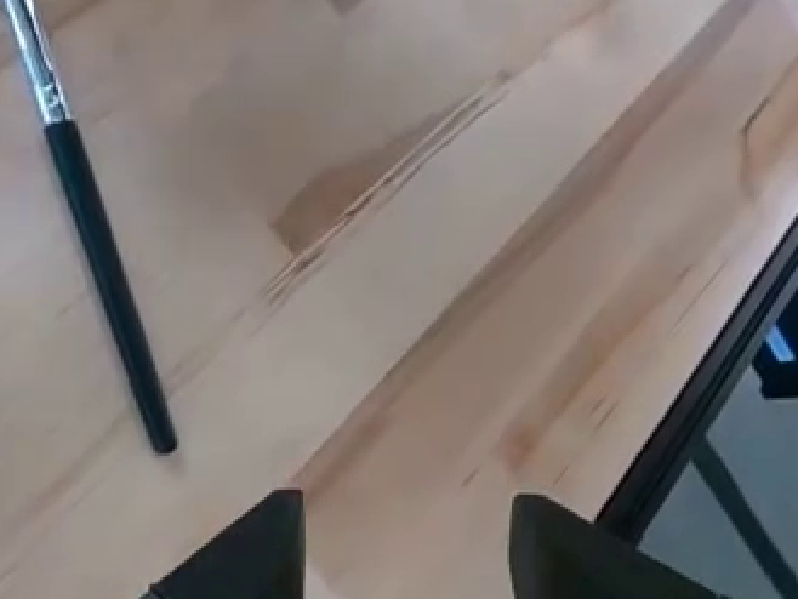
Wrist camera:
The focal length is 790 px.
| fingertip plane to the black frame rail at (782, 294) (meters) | 0.229 |
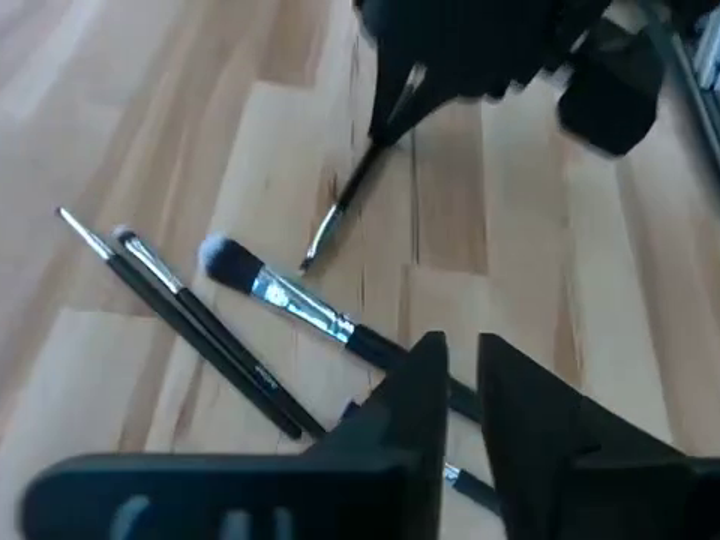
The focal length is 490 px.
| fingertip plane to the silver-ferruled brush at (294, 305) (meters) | 0.096 |
